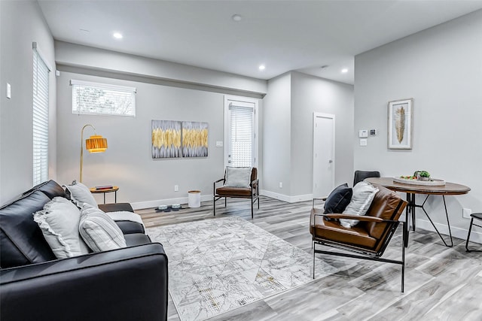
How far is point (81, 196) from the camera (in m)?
2.26
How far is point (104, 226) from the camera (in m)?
1.33
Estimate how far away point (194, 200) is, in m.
4.79
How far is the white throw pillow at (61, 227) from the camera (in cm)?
126.0
